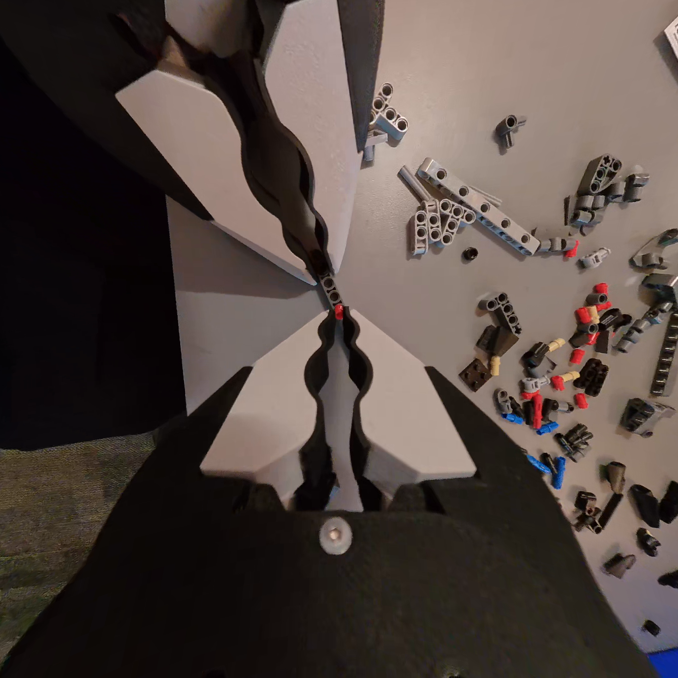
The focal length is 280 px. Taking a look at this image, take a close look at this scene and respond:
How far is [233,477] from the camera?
0.06 m

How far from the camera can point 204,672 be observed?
0.119 ft

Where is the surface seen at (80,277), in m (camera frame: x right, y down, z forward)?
(-0.215, -0.052, 0.237)

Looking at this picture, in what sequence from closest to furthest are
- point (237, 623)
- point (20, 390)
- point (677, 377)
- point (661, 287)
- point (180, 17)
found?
point (237, 623), point (180, 17), point (661, 287), point (677, 377), point (20, 390)

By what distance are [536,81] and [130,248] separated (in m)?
0.32

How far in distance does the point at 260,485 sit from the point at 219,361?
117mm

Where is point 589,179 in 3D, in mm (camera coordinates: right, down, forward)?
(152, -96, 172)

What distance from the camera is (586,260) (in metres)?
0.18

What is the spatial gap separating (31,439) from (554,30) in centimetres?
52.4

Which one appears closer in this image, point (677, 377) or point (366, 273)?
point (366, 273)

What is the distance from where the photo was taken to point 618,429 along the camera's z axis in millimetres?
211

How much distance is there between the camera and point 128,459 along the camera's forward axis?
0.90 meters

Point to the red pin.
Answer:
(338,311)

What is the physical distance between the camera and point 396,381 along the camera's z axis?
3.47 inches

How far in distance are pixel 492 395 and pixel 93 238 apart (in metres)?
0.33

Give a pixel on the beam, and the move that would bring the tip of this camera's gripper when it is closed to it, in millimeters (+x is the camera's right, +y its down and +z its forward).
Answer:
(329, 289), offset (-6, -13, 7)

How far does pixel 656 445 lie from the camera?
8.60 inches

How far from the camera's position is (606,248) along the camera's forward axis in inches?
7.09

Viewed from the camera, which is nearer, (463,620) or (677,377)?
(463,620)
